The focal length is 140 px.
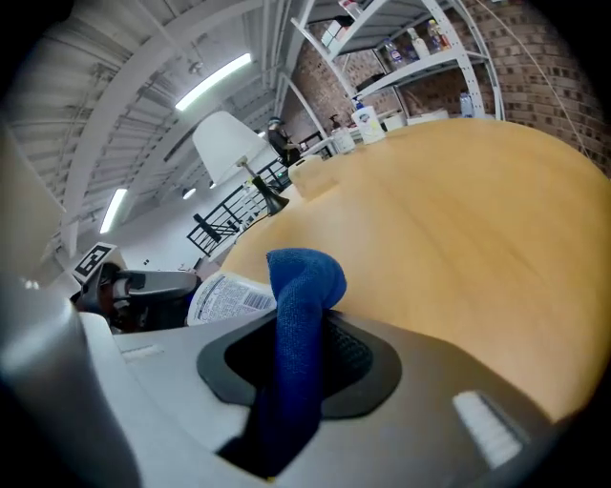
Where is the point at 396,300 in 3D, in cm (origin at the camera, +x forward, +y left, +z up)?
(10.5, -7.9, -5.2)

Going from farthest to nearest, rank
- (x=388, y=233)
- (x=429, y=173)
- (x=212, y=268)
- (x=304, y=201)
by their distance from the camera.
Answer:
(x=212, y=268) → (x=304, y=201) → (x=429, y=173) → (x=388, y=233)

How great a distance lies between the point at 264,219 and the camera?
1.678ft

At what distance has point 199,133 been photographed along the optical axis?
0.974 ft

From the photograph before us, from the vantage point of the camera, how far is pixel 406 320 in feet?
0.294

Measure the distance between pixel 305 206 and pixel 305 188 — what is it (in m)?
0.095

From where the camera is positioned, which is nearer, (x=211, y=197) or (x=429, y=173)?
(x=429, y=173)

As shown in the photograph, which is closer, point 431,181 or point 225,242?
point 431,181

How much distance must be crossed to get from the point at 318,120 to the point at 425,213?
3434 mm

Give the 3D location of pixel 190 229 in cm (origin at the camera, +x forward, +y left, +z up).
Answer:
(369.6, 340.3, 31.6)

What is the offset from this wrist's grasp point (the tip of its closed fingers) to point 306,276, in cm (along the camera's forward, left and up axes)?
(-1.4, -0.9, 2.9)

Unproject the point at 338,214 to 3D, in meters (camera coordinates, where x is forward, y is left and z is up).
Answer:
(0.253, -0.062, 0.045)

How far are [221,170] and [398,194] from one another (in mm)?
415

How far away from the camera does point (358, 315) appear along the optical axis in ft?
0.381

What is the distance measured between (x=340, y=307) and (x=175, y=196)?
5.344m

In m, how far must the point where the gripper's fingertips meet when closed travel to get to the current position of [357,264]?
0.088

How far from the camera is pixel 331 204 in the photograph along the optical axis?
0.298 meters

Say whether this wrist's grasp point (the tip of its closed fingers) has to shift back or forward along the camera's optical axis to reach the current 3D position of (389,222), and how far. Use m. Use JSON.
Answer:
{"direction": "forward", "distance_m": 0.064}

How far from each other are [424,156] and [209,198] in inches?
198.43

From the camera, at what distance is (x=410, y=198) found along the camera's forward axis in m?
0.174

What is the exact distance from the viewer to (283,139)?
196.6 centimetres

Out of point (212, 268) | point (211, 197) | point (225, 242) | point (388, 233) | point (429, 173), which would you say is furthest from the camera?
point (211, 197)

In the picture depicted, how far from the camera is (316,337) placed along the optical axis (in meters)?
0.076

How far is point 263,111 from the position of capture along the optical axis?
3.411 meters

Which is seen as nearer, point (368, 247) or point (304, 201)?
point (368, 247)

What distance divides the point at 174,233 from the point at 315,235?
4.914 meters

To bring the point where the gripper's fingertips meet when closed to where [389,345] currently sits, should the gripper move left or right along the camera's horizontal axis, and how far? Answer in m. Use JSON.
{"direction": "right", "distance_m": 0.046}
